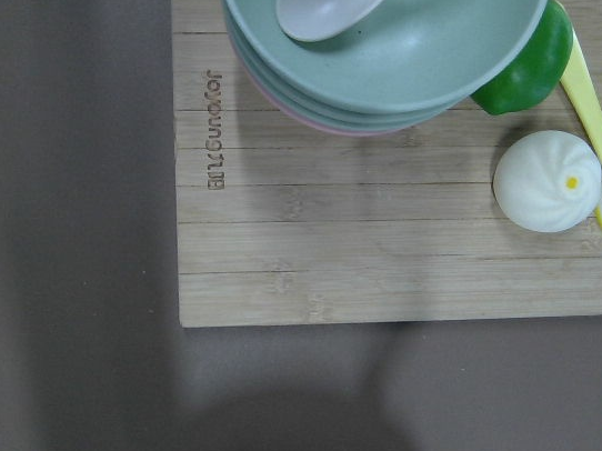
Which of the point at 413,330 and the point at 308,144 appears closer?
the point at 308,144

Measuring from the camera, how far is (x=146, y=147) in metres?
0.32

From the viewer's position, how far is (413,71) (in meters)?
0.24

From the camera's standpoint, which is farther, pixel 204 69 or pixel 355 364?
pixel 355 364

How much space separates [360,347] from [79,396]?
0.18m

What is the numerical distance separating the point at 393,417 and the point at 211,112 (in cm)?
22.8

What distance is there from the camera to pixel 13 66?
305 millimetres

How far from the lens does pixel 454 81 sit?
0.702ft

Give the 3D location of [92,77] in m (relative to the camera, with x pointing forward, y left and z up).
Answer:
(0.310, 0.128, 0.091)

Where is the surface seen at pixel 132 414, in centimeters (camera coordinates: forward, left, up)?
(33.0, 10.9, -12.2)

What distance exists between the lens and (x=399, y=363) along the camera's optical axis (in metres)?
0.34

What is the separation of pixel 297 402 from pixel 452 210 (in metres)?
0.16

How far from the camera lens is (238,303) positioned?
12.37 inches

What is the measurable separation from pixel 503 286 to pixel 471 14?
6.68 inches

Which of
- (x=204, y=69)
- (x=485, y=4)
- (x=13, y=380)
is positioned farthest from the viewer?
(x=13, y=380)

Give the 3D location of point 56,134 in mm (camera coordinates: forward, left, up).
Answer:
(311, 151, 56)

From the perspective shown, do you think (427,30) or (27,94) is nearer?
(427,30)

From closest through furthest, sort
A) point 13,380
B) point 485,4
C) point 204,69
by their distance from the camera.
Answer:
point 485,4, point 204,69, point 13,380

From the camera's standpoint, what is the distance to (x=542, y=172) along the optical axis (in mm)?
292

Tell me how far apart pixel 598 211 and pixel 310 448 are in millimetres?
236

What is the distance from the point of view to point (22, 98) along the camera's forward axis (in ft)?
1.01

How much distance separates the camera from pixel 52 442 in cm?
32.7

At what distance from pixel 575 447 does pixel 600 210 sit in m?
0.16
